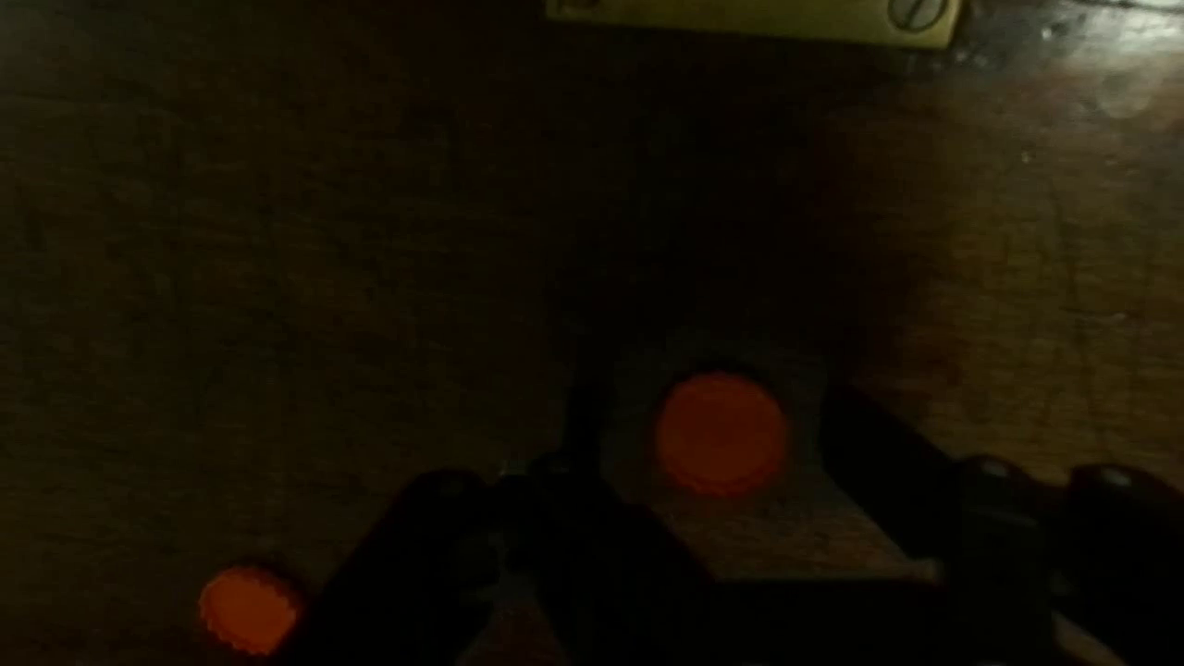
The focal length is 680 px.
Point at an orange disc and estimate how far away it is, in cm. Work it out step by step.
Position in the image: (721, 433)
Endpoints: (656, 423), (786, 445)
Apparent size = √((786 - 656)² + (445 - 423)²) = 132 px
Real size ≈ 3.1 cm
Depth = focal length · real size / apparent size = 680 · 3.1 / 132 = 16.0 cm
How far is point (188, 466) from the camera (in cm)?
19.8
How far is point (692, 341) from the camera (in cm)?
16.1
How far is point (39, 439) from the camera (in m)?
0.201
